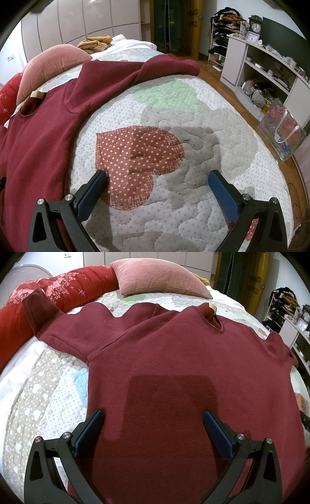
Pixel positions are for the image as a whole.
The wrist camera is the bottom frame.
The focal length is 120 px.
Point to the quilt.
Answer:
(48, 391)

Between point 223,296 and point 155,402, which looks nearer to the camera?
point 155,402

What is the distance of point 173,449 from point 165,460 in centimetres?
1.1

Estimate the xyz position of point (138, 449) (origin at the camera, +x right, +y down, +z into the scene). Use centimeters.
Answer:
(-1.2, 5.8, 8.4)

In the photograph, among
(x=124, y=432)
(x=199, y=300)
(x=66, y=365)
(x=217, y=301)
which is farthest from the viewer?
(x=217, y=301)

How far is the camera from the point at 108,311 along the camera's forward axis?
200mm

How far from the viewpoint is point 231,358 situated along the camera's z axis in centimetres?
14.8

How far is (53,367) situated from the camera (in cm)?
13.7

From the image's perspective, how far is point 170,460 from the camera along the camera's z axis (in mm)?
79

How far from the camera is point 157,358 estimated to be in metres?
0.135

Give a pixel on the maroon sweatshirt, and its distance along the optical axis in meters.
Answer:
(174, 361), 0.134 meters

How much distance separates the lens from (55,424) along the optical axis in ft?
0.289

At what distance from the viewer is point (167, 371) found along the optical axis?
0.126 metres

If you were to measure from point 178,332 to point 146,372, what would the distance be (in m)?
0.078

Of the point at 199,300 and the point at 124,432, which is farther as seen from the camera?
the point at 199,300

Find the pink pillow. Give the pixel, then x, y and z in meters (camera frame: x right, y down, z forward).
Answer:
[160,277], at (0.027, -0.349, 0.302)

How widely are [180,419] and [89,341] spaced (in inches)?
6.09

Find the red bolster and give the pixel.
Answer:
[64,288]

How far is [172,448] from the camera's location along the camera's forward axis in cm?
8.5

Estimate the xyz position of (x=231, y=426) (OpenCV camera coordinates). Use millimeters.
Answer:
(78, 48, 94)

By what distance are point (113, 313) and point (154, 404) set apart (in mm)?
259
